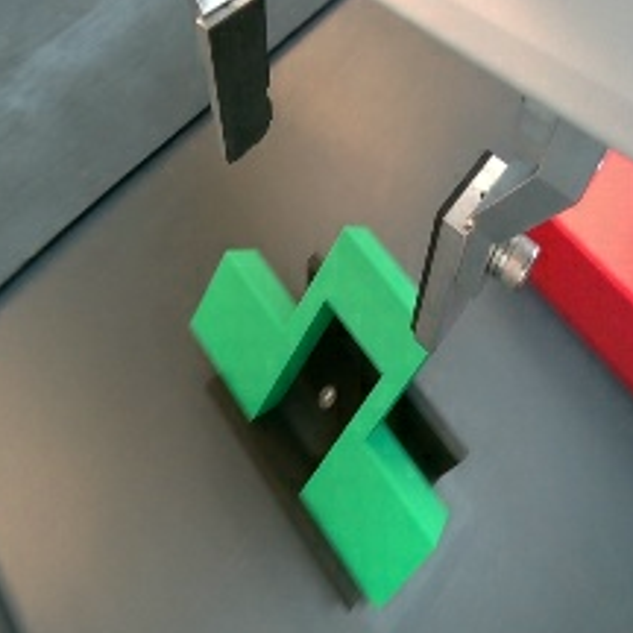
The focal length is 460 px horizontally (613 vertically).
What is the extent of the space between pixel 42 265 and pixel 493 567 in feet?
1.098

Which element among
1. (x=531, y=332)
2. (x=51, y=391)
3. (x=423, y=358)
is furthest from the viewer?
(x=531, y=332)

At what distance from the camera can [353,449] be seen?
0.235 meters

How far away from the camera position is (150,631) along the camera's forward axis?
0.843ft

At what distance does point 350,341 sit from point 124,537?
6.39 inches

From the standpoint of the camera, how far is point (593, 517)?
0.281 m

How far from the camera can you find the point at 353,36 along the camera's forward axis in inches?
15.25

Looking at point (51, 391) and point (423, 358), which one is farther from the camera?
point (51, 391)

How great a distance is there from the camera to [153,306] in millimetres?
313

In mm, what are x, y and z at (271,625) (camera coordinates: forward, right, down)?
(260, -26, 132)

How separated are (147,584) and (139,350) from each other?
0.110 meters

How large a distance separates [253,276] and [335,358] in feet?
0.234

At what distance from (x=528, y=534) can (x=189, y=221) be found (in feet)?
0.900

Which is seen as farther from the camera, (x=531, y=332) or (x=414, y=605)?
(x=531, y=332)

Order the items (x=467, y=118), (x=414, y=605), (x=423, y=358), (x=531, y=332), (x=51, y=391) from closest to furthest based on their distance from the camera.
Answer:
(x=423, y=358)
(x=414, y=605)
(x=51, y=391)
(x=531, y=332)
(x=467, y=118)

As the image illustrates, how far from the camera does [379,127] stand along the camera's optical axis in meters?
0.361

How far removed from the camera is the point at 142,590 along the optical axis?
0.263 m

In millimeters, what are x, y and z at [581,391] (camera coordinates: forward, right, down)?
(304, 175, 37)

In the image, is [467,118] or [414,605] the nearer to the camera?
[414,605]

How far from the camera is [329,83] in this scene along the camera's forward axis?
372 mm

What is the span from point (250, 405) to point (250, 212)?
122mm

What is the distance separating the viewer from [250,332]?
257 mm

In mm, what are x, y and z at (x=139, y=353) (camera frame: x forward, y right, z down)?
(304, -119, 18)
